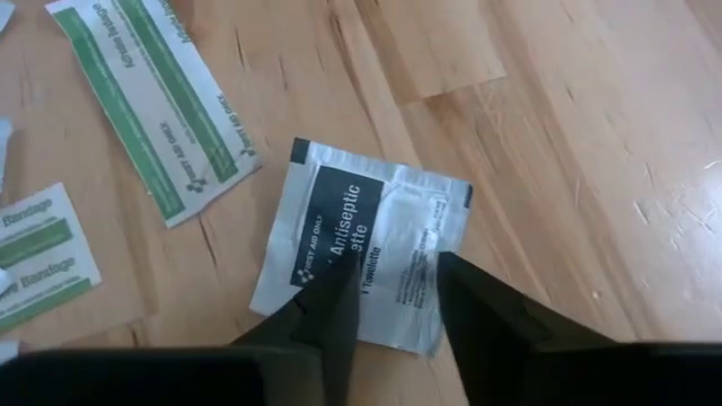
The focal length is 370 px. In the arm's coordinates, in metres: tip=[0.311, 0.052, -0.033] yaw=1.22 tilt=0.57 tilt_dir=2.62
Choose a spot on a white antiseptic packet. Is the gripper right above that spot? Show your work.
White antiseptic packet: at (372, 226)
Where the gripper would land: (403, 265)
Offset right in the image ~ -0.012 m
Offset up in the image ~ 0.009 m
Image right, in the arm's axes = (cos(yaw), sin(yaw)) = (cos(1.22), sin(1.22)) = (0.344, 0.939)
Image up, in the arm's axes = (-sin(yaw), cos(yaw)) = (-0.939, 0.344)
Move = offset right * image right + offset up * image up = -0.012 * (0.344, 0.939) + 0.009 * (-0.939, 0.344) = (-0.013, -0.008) m
Goal = tip + move = (0.311, 0.052) + (-0.013, -0.008) = (0.298, 0.044) m
Distance to move = sqrt((-0.013)**2 + (-0.008)**2) = 0.015 m
Lined up (within 0.02 m)? 0.015 < 0.02, so yes
